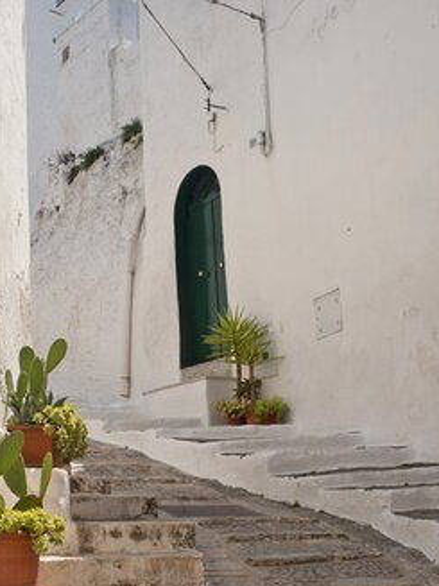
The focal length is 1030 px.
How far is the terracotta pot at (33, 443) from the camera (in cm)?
614.5
